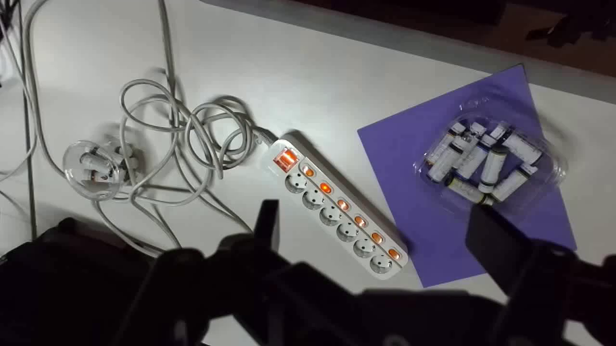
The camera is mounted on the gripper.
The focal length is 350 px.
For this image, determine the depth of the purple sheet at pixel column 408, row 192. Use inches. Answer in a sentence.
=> The estimated depth of the purple sheet at pixel column 408, row 192 from the camera is 24.2 in.
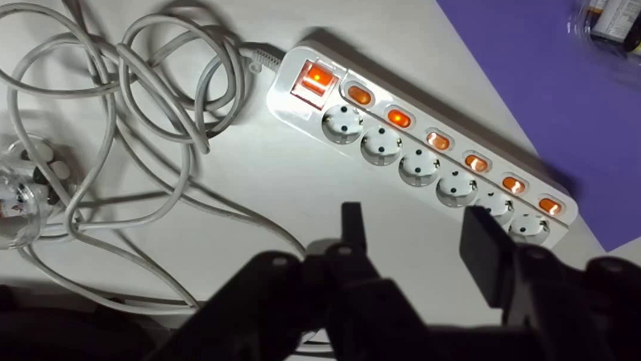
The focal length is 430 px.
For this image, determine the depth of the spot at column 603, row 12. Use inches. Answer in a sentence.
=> The estimated depth of the spot at column 603, row 12 from the camera is 13.2 in.
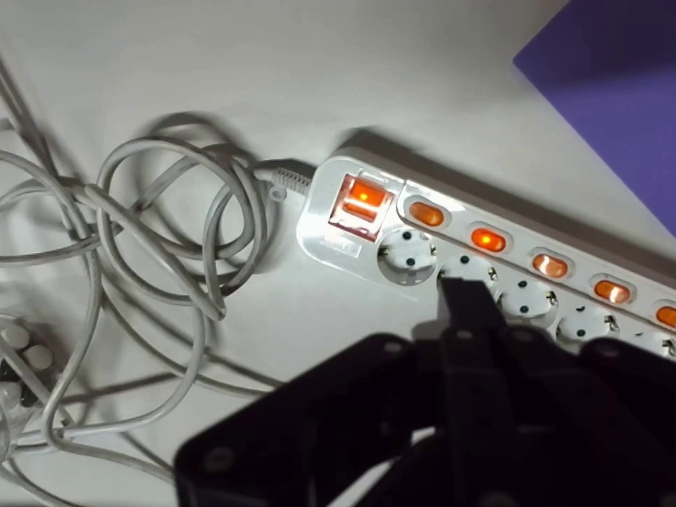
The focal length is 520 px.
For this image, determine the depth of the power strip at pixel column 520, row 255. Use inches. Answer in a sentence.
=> The estimated depth of the power strip at pixel column 520, row 255 from the camera is 12.6 in.
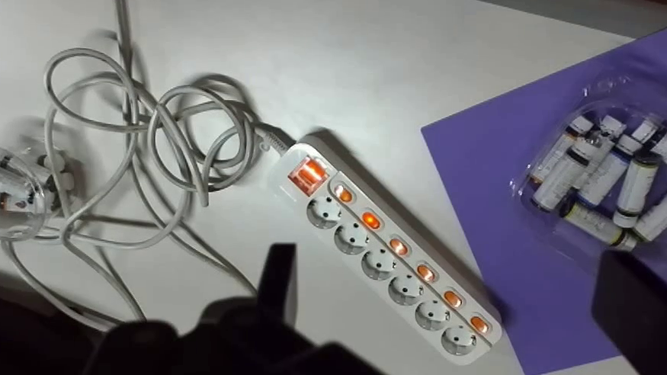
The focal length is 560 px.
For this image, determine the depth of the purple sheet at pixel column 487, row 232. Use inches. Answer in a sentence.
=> The estimated depth of the purple sheet at pixel column 487, row 232 from the camera is 24.2 in.
